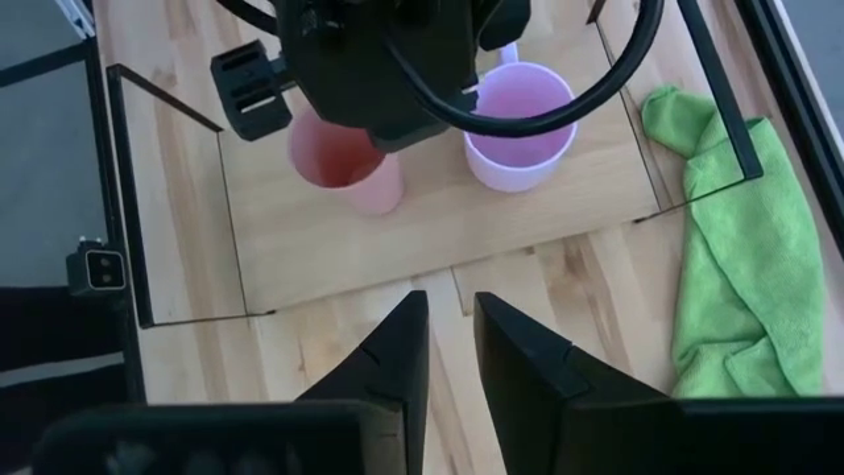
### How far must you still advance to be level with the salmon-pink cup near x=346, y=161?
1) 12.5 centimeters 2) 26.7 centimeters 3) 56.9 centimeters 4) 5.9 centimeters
2)

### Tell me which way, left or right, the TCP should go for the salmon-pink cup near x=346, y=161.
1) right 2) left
2)

